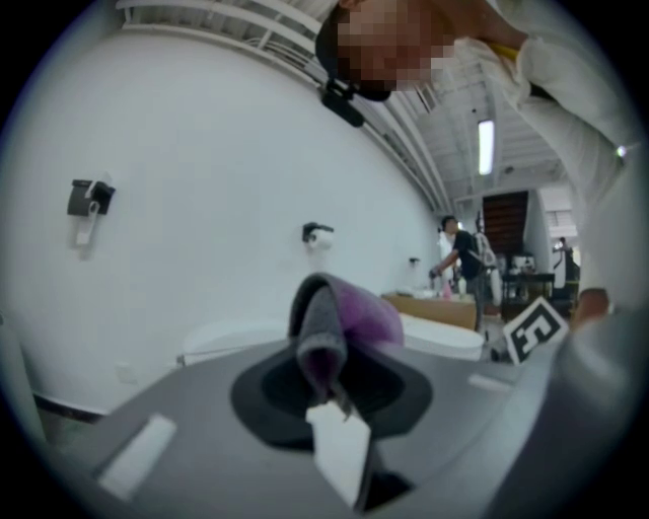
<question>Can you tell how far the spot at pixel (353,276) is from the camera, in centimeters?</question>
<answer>About 115.2 cm.</answer>
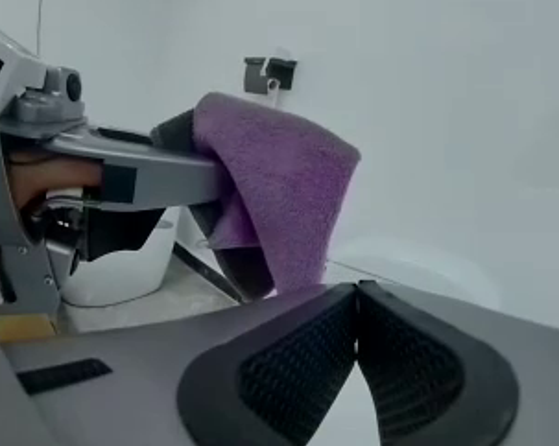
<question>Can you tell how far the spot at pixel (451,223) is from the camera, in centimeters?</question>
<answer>About 68.9 cm.</answer>
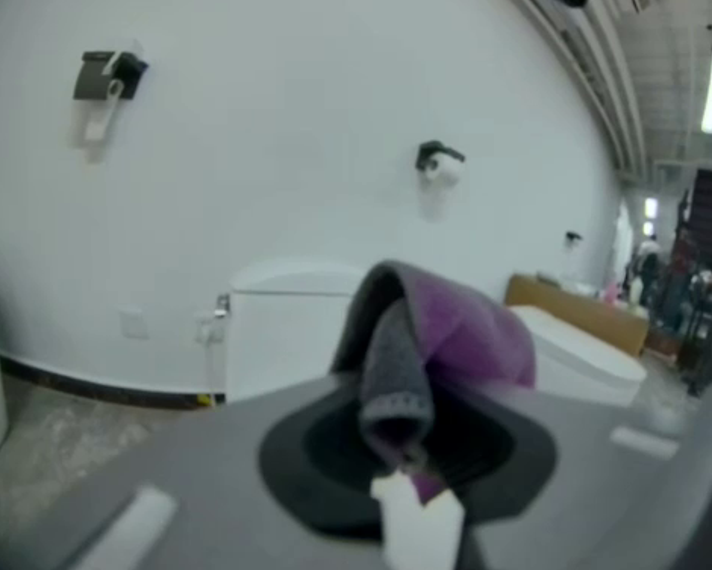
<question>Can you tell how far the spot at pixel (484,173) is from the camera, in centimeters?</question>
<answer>About 89.2 cm.</answer>
